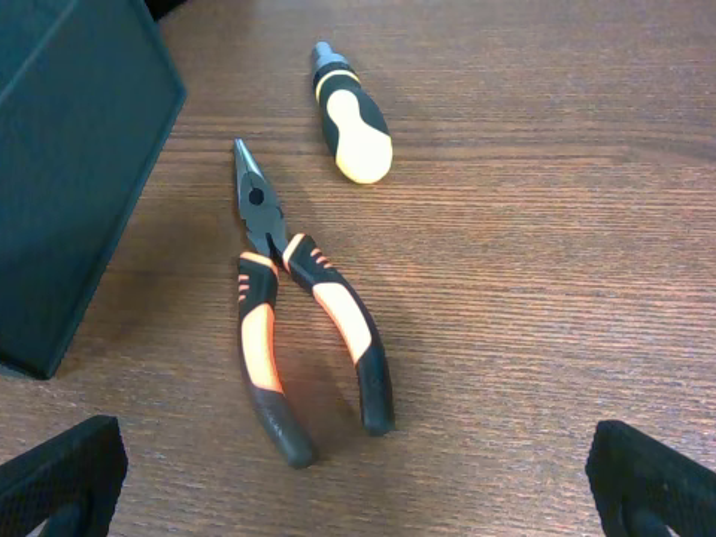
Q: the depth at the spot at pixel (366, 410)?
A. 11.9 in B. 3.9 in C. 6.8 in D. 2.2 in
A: C
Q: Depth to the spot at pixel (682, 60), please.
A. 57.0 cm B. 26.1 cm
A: B
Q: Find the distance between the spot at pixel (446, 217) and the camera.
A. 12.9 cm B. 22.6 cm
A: B
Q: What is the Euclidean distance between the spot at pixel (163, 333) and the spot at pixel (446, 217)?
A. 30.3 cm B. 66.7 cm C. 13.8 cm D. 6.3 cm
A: C
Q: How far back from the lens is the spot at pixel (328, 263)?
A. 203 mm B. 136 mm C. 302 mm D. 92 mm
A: A
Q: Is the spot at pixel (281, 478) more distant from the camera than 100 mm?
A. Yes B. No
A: A
